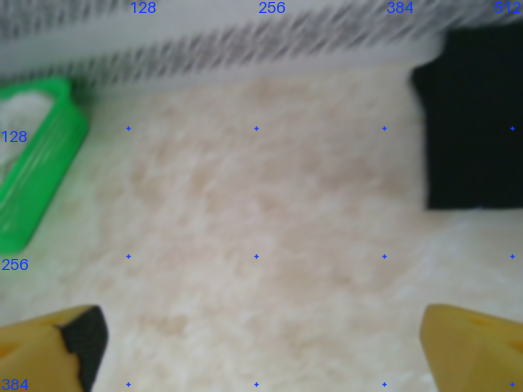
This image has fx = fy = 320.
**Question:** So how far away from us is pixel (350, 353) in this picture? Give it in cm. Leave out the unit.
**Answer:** 32.3

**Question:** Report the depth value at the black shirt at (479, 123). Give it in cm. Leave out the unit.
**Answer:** 33.8

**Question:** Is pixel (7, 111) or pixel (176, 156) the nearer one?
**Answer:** pixel (176, 156)

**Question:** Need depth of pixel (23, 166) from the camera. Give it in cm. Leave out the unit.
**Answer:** 52.8

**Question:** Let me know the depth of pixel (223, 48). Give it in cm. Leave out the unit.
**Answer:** 53.2

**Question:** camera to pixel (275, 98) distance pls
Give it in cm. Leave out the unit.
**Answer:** 53.4

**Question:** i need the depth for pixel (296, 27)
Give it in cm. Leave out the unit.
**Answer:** 47.2

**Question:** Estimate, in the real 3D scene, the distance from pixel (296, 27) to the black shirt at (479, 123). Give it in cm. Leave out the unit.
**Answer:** 28.4

